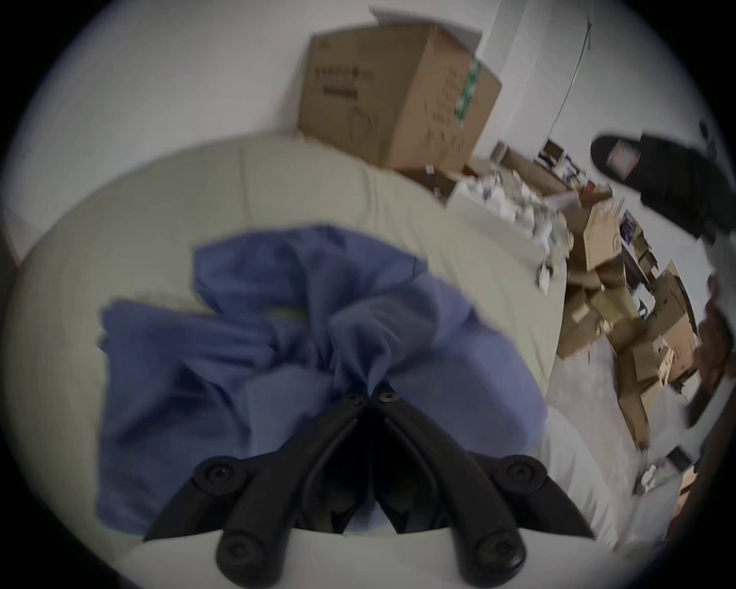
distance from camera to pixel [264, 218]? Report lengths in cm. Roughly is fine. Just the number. 31
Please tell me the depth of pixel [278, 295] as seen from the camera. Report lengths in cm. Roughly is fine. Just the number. 21
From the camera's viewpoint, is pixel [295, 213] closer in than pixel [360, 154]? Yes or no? yes
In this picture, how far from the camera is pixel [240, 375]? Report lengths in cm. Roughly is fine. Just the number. 15
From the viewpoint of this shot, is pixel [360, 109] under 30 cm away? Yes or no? no
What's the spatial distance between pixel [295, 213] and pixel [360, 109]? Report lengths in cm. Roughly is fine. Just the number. 48
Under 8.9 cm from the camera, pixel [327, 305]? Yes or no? no
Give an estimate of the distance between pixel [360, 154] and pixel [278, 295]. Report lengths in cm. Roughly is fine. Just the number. 59
